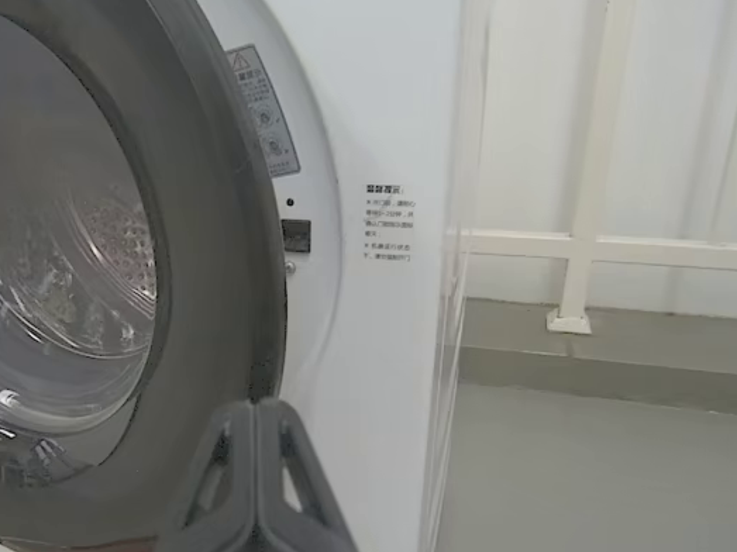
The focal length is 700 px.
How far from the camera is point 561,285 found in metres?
1.498

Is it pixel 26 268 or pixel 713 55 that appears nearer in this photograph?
pixel 26 268

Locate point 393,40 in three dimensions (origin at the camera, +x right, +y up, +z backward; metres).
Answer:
(0.011, 0.132, -0.418)

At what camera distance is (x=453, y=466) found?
1078 millimetres

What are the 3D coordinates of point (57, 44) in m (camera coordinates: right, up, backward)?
(-0.186, 0.140, -0.407)

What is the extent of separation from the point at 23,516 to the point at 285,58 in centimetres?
41.9

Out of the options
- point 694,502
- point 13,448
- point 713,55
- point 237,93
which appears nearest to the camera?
point 237,93

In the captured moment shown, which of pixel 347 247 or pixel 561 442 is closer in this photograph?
pixel 347 247

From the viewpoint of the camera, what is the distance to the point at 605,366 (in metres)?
1.306

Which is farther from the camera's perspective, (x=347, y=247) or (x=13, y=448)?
(x=13, y=448)

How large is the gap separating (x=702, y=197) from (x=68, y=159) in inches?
48.37

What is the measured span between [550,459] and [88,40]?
941 millimetres

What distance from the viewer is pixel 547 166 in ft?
4.696

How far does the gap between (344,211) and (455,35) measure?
0.115 metres

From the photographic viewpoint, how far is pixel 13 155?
0.510 metres

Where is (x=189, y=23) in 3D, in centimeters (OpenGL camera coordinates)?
(-9.5, 13.2, -37.0)

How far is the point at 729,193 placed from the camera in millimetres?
1378

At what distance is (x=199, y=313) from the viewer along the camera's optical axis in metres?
0.422

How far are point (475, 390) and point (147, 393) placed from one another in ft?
3.077

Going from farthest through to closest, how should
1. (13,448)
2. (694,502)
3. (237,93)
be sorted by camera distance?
(694,502), (13,448), (237,93)

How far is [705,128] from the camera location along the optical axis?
1.385 metres

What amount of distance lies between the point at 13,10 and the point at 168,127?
13.1 centimetres

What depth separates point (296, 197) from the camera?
474mm
